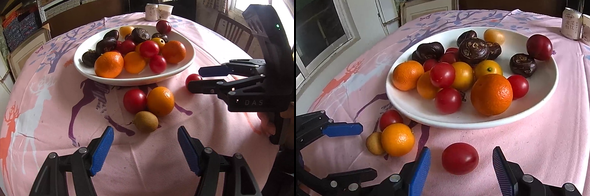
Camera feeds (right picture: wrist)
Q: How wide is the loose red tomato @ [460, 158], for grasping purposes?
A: 1.3 in
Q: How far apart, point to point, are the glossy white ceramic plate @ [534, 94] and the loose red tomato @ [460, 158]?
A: 4.6 in
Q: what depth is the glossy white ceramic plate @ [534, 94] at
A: 6.4 in
